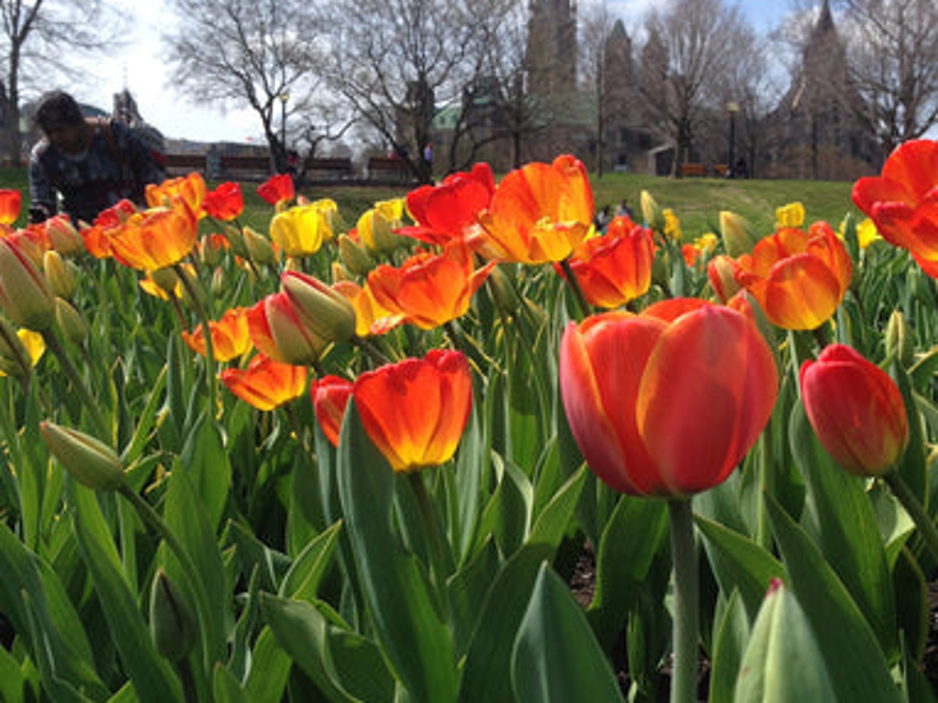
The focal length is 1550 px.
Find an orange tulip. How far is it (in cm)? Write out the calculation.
Location: (666, 394)
Endpoints: (565, 409), (777, 379)
Size in pixels = √((777 - 565)² + (409 - 379)²) = 214 px
Real size ≈ 6.4 cm
Depth = focal length · real size / size in pixels = 1550 · 6.4 / 214 = 46.4 cm
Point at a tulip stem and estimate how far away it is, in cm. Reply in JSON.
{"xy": [678, 684], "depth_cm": 46.2}
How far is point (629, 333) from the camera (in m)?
0.465
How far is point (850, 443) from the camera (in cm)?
54.4
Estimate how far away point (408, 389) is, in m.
0.673
